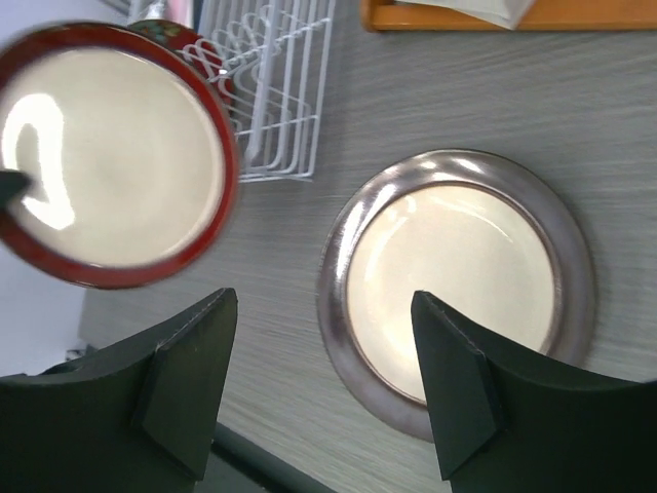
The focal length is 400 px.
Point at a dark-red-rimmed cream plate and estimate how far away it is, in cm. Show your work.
Location: (121, 138)
Opposite edges: (119, 28), (119, 287)
Apparent size = 287 - 28 = 259 px
Real size ≈ 19.8 cm
Depth = focal length * real size / apparent size = 400 * 19.8 / 259 = 30.6 cm
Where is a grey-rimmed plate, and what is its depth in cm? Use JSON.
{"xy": [494, 175], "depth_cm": 28.3}
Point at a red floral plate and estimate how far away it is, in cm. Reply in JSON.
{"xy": [175, 36], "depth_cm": 51.2}
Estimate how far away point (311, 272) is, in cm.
42.8
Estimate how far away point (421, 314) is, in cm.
13.7
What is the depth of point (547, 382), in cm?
6.4
